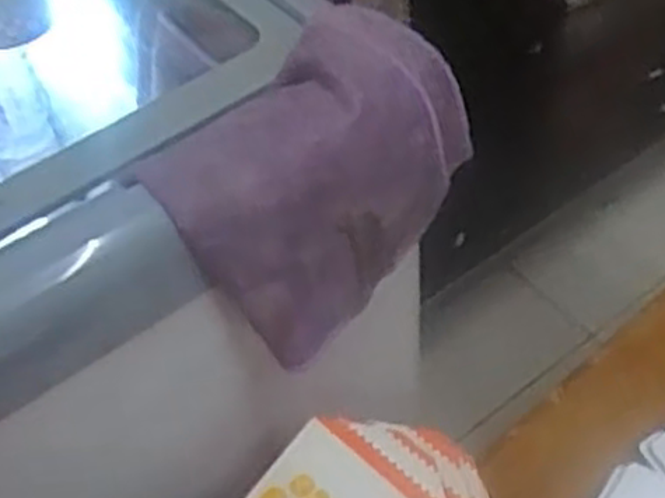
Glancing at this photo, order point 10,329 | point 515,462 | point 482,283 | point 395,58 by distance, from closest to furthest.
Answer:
point 10,329
point 395,58
point 515,462
point 482,283

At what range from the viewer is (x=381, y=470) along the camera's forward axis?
51.3cm

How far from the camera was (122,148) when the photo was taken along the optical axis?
0.47 meters

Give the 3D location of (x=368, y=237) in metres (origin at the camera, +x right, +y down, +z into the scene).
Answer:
(0.019, -0.006, 0.500)

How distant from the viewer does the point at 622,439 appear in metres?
0.73

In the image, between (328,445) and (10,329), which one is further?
(328,445)

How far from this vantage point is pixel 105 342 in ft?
1.50

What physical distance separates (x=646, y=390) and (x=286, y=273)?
403 millimetres

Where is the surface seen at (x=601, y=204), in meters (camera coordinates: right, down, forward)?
(0.392, -0.064, 1.381)

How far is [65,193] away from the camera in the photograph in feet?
1.50

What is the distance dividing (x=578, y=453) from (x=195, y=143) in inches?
16.47

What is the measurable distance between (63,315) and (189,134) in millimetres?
106

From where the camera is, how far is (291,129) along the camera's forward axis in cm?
46.4

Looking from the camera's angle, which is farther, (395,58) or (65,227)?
(395,58)

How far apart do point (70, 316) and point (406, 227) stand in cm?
18.0

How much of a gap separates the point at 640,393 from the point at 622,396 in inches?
0.59

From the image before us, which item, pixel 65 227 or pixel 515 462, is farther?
pixel 515 462

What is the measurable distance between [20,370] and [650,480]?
47.9 centimetres

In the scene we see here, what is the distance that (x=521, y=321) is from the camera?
1.30 metres

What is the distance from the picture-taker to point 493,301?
4.187 ft

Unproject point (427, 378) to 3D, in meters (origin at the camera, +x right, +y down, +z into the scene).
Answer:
(0.123, 0.168, 1.225)

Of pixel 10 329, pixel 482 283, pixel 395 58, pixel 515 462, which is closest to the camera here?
pixel 10 329

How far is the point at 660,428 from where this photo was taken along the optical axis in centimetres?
73.7
